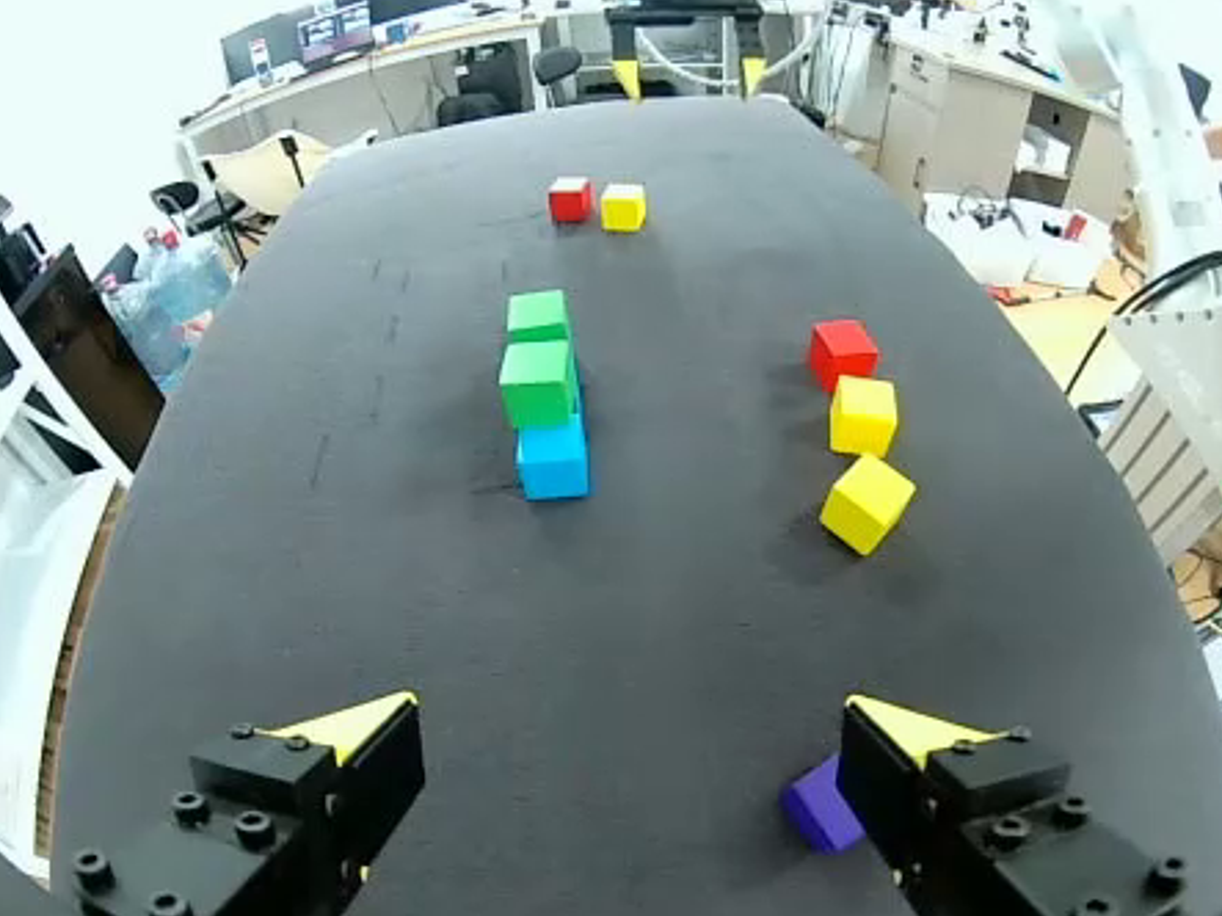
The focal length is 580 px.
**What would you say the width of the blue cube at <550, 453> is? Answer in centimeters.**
3.2

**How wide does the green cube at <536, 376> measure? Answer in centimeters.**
3.4

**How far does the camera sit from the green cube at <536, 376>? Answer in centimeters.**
25.8

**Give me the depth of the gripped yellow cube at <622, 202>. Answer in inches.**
16.9

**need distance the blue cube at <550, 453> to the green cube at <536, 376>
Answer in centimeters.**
3.7

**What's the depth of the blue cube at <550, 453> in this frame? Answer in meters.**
0.268

